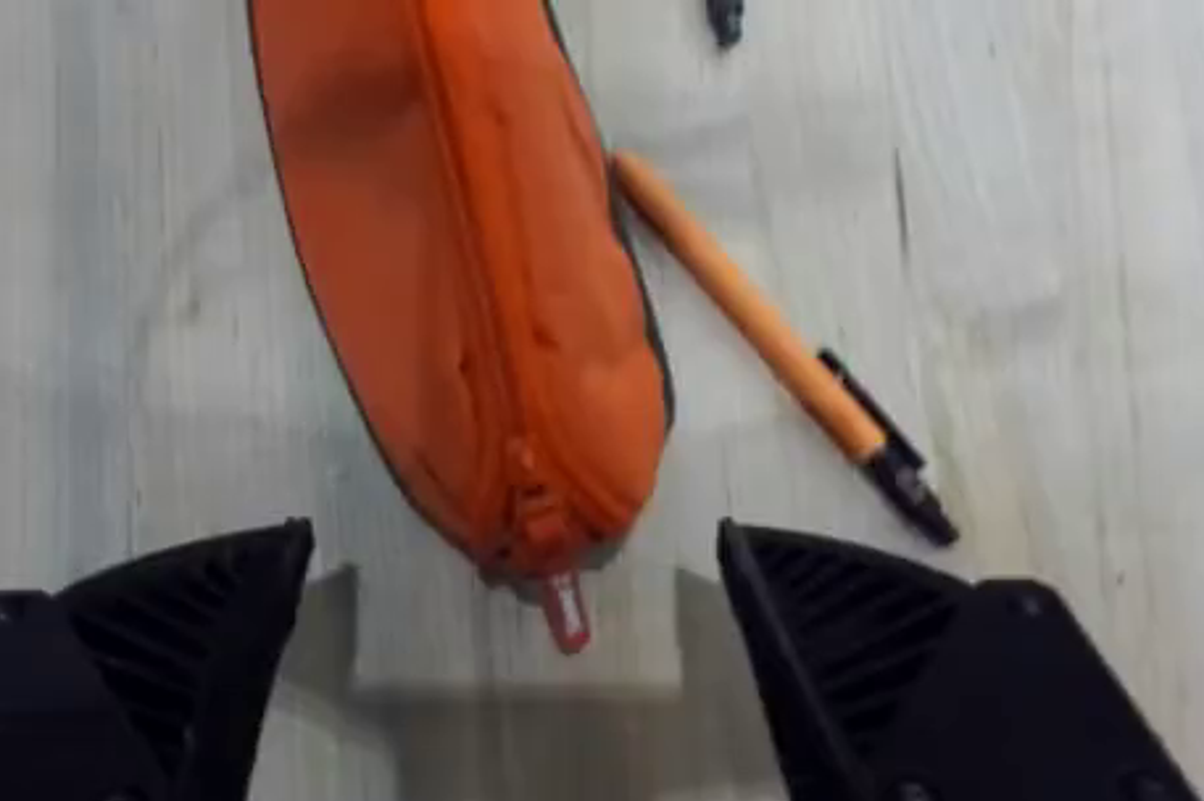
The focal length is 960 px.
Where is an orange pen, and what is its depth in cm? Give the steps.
Position in the image: (773, 346)
Opposite edges: (620, 153), (956, 538)
Apparent size = √((956 - 620)² + (538 - 153)²) = 511 px
Real size ≈ 14.6 cm
Distance = focal length · real size / apparent size = 960 · 14.6 / 511 = 27.4 cm
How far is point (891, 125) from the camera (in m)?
0.293
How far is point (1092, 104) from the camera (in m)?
0.296
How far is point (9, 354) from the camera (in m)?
0.274
